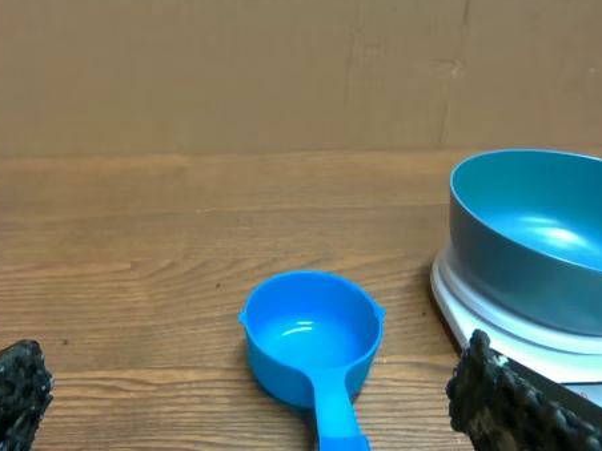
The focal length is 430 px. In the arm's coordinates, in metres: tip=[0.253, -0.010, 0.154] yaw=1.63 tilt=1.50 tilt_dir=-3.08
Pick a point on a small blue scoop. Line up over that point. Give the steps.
Small blue scoop: at (309, 317)
Going straight down, the gripper lands: below the image
Error right in the image ≈ 0.040 m
Error up in the image ≈ 0.167 m
Image right, in the arm's axes = (cos(yaw), sin(yaw)) = (cos(1.63), sin(1.63)) = (-0.059, 0.998)
Image up, in the arm's axes = (-sin(yaw), cos(yaw)) = (-0.998, -0.059)
Move = error right * image right + error up * image up = 0.040 * (-0.059, 0.998) + 0.167 * (-0.998, -0.059) = (-0.169, 0.030) m
Target = tip + move = (0.253, -0.010) + (-0.169, 0.030) = (0.084, 0.020) m
Distance to move = sqrt((-0.169)^2 + 0.030^2) = 0.172 m
Lined up before the move (within 0.02 m)? 0.172 >= 0.02, so no
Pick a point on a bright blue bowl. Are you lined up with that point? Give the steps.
Bright blue bowl: at (568, 218)
Going straight down, the gripper lands: below the image
Error right in the image ≈ 0.259 m
Error up in the image ≈ 0.240 m
Image right, in the arm's axes = (cos(yaw), sin(yaw)) = (cos(1.63), sin(1.63)) = (-0.059, 0.998)
Image up, in the arm's axes = (-sin(yaw), cos(yaw)) = (-0.998, -0.059)
Move = error right * image right + error up * image up = 0.259 * (-0.059, 0.998) + 0.240 * (-0.998, -0.059) = (-0.255, 0.244) m
Target = tip + move = (0.253, -0.010) + (-0.255, 0.244) = (-0.002, 0.234) m
Distance to move = sqrt((-0.255)^2 + 0.244^2) = 0.353 m
Lined up (within 0.02 m)? 0.353 >= 0.02, so no
